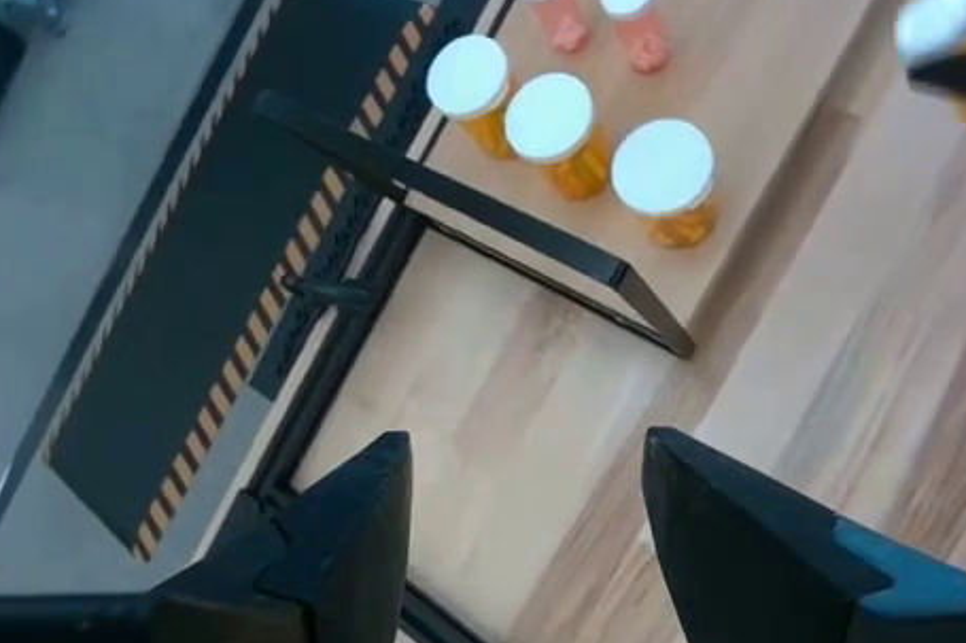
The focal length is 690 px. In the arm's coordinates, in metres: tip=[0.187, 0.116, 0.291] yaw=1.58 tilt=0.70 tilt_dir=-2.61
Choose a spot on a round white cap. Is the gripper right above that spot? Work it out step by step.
Round white cap: at (665, 158)
Where the gripper would land: (700, 498)
Offset right in the picture: about 0.008 m (measured parallel to the ground, though from here the point appears left of the landing spot)
Offset up in the picture: about 0.149 m
Picture right, in the arm's axes = (cos(yaw), sin(yaw)) = (cos(1.58), sin(1.58)) = (-0.009, 1.000)
Picture up, in the arm's axes = (-sin(yaw), cos(yaw)) = (-1.000, -0.009)
Move = offset right * picture right + offset up * picture up = 0.008 * (-0.009, 1.000) + 0.149 * (-1.000, -0.009) = (-0.149, 0.007) m
Goal = tip + move = (0.187, 0.116) + (-0.149, 0.007) = (0.038, 0.123) m
Length of the move = sqrt((-0.149)^2 + 0.007^2) = 0.149 m
Lined up (within 0.02 m)? 0.149 >= 0.02, so no
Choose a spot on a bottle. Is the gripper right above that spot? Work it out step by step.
Bottle: at (557, 141)
Where the gripper would land: (700, 498)
Offset right in the picture: about -0.041 m
Offset up in the picture: about 0.169 m
Picture right, in the arm's axes = (cos(yaw), sin(yaw)) = (cos(1.58), sin(1.58)) = (-0.009, 1.000)
Picture up, in the arm's axes = (-sin(yaw), cos(yaw)) = (-1.000, -0.009)
Move = offset right * picture right + offset up * picture up = -0.041 * (-0.009, 1.000) + 0.169 * (-1.000, -0.009) = (-0.169, -0.043) m
Goal = tip + move = (0.187, 0.116) + (-0.169, -0.043) = (0.018, 0.073) m
Length of the move = sqrt((-0.169)^2 + (-0.043)^2) = 0.174 m
Lined up (within 0.02 m)? 0.174 >= 0.02, so no
